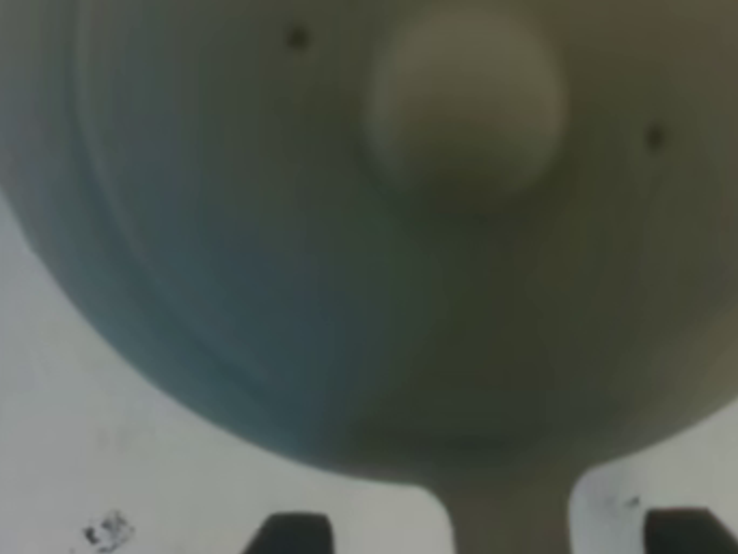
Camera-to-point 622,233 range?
9.9 centimetres
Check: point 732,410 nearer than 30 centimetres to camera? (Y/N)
Y
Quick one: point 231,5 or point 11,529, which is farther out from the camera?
point 11,529
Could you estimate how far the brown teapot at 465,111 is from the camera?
9.3 centimetres
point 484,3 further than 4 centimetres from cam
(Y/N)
Y
